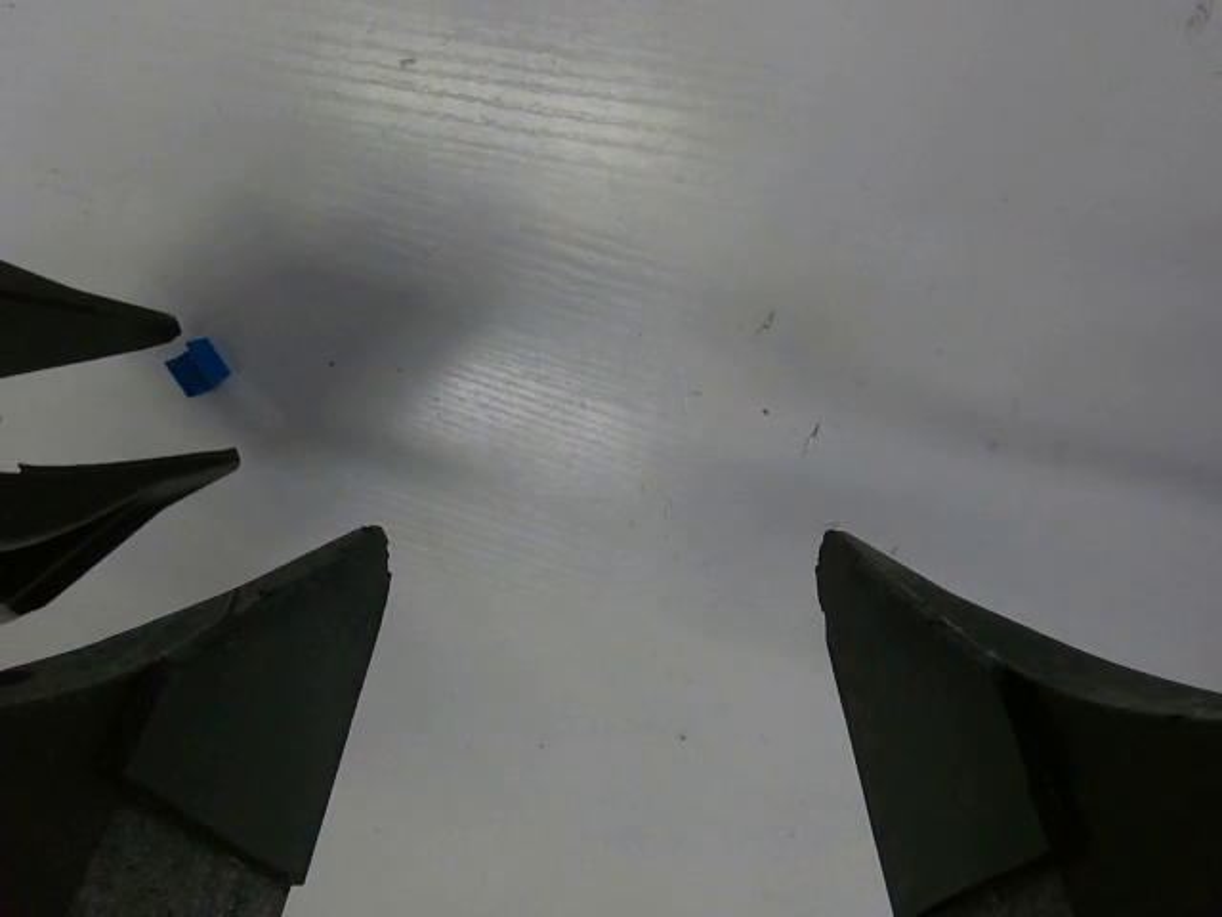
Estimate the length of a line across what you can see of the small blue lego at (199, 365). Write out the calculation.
True size ≈ 1.9 cm
Endpoints: (176, 381), (217, 354)
Apparent size = √((217 - 176)² + (381 - 354)²) = 49 px
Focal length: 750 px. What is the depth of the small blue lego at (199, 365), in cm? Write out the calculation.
Distance from the camera = focal length × true size / apparent size = 750 × 1.9 / 49 = 29.1 cm
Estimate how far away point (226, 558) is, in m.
0.309
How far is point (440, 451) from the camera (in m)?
0.263
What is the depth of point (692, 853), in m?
0.287
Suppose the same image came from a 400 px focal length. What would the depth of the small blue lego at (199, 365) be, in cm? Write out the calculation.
Distance from the camera = focal length × true size / apparent size = 400 × 1.9 / 49 = 15.5 cm
